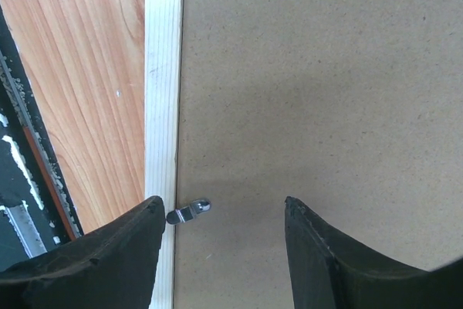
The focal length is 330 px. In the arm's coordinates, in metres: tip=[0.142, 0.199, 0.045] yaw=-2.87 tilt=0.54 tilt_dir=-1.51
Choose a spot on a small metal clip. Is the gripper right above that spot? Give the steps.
Small metal clip: pixel (184, 214)
Going straight down, the gripper lands at: (218, 187)
Gap right in the image ≈ -0.018 m
Gap up in the image ≈ -0.014 m
Image right, in the arm's axes = (cos(yaw), sin(yaw)) = (cos(-2.87), sin(-2.87)) = (-0.963, -0.268)
Image up, in the arm's axes = (-sin(yaw), cos(yaw)) = (0.268, -0.963)
Move = gap right × image right + gap up × image up = -0.018 × (-0.963, -0.268) + (-0.014) × (0.268, -0.963) = (0.014, 0.018) m
New position = tip + move = (0.142, 0.199) + (0.014, 0.018) = (0.156, 0.217) m
Length of the move = √(0.014² + 0.018²) = 0.023 m
Lined up (within 0.02 m)? 0.023 ≥ 0.02, so no
